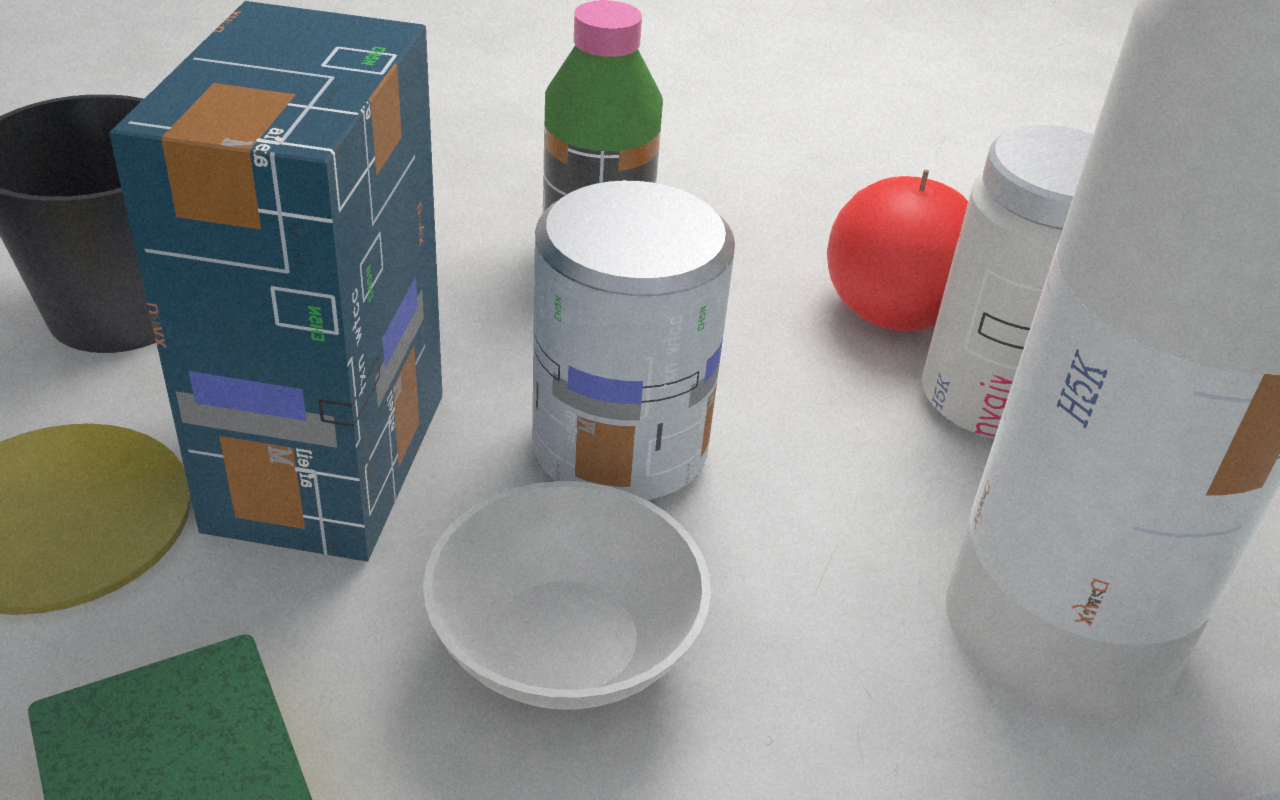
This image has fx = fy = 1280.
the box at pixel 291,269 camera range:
40 cm
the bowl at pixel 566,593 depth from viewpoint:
47 cm
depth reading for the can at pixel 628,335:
46 cm
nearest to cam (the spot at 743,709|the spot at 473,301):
the spot at 743,709
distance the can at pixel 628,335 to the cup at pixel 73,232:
24 cm
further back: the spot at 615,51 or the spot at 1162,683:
the spot at 615,51
